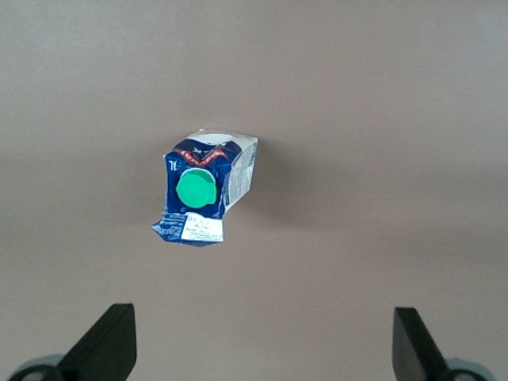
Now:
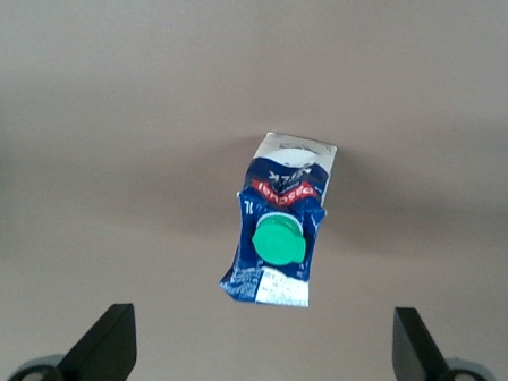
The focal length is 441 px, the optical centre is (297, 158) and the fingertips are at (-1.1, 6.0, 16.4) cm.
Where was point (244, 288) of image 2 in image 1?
[172, 230]
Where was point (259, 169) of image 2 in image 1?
[185, 146]
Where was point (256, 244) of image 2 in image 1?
[179, 192]
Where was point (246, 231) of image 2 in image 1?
[171, 184]
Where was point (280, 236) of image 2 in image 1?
[196, 184]
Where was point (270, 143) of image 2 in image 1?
[198, 133]
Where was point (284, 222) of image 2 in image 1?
[199, 174]
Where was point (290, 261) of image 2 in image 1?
[206, 204]
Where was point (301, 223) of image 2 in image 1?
[213, 175]
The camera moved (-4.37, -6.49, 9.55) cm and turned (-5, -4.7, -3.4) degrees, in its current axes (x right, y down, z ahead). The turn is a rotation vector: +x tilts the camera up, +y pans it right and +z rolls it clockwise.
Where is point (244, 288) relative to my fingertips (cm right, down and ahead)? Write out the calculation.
Same point in image 1: (172, 230)
Lens distortion: small
Without the rotation = (172, 230) rotated by (5, 4.7, 3.4) degrees = (208, 184)
Shift in y = 184 - 288 = -104 px
Pixels from centre = 184 - 158 = 26 px
Depth = (focal length * move down - pixels from centre * move ahead) / shift = (441 * (-6.49) - 26 * 9.55) / (-104) = (-2862.09 - 248.3) / (-104) = -3110.39 / (-104) = 29.9 cm
Right of the camera = (x - centre x) * depth / focal length = (244 - 297) * 29.9 / 441 = -3.6 cm
Down from the camera = (y - centre y) * depth / focal length = (288 - 158) * 29.9 / 441 = 8.8 cm
Offset = (right, down, depth) - fingertips = (-3.6, 8.8, 29.9) - (-1.1, 6.0, 16.4) = (-2.5, 2.8, 13.5) cm
Would the fingertips close on that exact spot? no
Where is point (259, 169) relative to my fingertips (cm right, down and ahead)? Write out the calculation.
Same point in image 1: (185, 146)
Lens distortion: small
Without the rotation = (185, 146) rotated by (5, 4.7, 3.4) degrees = (224, 102)
Shift in y = 102 - 169 = -67 px
Pixels from centre = 102 - 158 = -56 px
Depth = (focal length * move down - pixels from centre * move ahead) / shift = (441 * (-6.49) - (-56) * 9.55) / (-67) = (-2862.09 - (-534.8)) / (-67) = -2327.29 / (-67) = 34.7 cm
Right of the camera = (x - centre x) * depth / focal length = (259 - 297) * 34.7 / 441 = -3.0 cm
Down from the camera = (y - centre y) * depth / focal length = (169 - 158) * 34.7 / 441 = 0.9 cm
Offset = (right, down, depth) - fingertips = (-3.0, 0.9, 34.7) - (-1.1, 6.0, 16.4) = (-1.9, -5.1, 18.3) cm
Would the fingertips close on that exact spot? no
